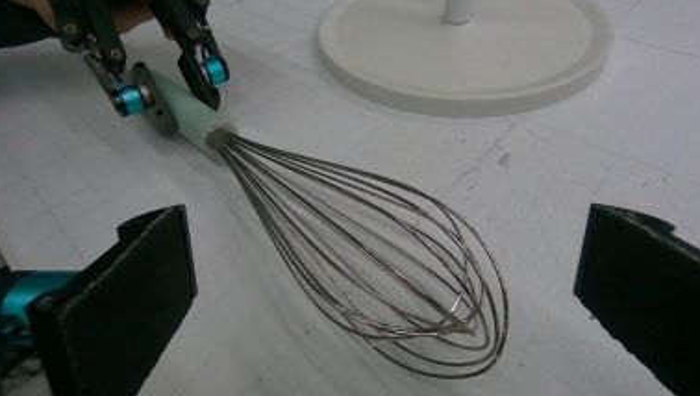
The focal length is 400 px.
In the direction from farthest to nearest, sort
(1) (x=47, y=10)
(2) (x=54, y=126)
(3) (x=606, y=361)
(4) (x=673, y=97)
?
(2) (x=54, y=126) → (4) (x=673, y=97) → (1) (x=47, y=10) → (3) (x=606, y=361)

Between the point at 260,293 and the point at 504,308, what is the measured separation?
99mm

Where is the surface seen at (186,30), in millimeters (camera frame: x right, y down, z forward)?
(-95, -97, 230)

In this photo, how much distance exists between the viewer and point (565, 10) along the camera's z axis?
0.297 metres

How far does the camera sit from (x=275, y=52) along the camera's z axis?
31.2 centimetres

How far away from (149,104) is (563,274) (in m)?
0.223

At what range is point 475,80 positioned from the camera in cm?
24.6

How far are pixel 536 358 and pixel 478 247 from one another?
0.164 ft

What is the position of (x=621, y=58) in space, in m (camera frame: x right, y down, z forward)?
(0.178, -0.092, 0.268)

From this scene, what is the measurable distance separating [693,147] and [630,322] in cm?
18.2

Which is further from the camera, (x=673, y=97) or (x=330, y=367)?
(x=673, y=97)

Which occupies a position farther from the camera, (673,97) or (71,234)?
(673,97)

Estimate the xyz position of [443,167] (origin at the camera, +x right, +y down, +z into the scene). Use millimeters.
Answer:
(49, -16, 212)

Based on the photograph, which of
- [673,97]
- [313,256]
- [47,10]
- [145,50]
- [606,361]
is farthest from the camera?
[145,50]

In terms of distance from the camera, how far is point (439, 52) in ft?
0.889

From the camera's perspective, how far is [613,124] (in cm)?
22.5

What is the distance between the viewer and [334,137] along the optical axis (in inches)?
9.28

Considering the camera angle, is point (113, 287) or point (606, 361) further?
point (606, 361)

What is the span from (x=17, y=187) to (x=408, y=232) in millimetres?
225

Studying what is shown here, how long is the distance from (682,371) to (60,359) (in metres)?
0.099

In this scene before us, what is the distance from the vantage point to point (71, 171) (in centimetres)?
23.4

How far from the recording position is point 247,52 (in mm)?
316

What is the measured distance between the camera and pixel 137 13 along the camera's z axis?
0.821ft
